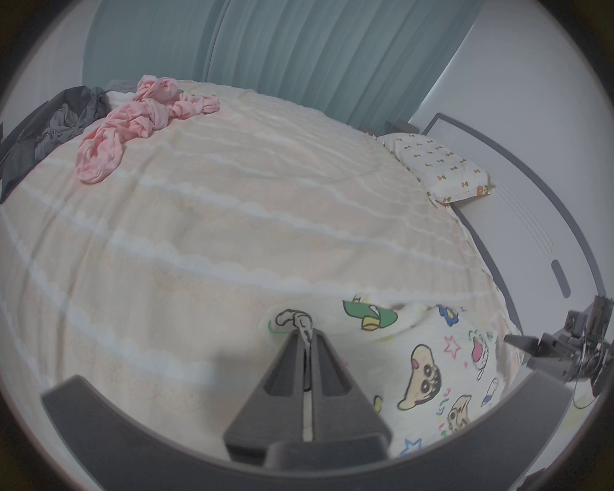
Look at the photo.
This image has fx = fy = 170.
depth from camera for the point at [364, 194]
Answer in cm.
Close to 29.7 centimetres.

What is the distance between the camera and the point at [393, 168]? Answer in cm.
The camera is 56.9 centimetres from the point at [393, 168].

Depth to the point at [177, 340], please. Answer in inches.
That's 3.1 inches.

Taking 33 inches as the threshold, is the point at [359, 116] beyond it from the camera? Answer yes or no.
yes

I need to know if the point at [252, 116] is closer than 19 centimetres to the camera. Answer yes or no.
no

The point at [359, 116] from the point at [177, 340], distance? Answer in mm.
They're about 1677 millimetres apart.

